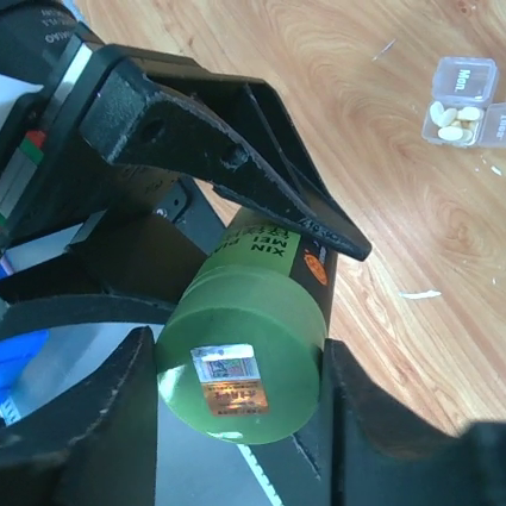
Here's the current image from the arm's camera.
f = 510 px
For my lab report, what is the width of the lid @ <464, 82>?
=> 0.042 meters.
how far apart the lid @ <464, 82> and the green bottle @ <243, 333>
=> 0.300 meters.
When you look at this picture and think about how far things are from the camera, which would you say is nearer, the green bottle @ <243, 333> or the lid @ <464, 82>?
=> The green bottle.
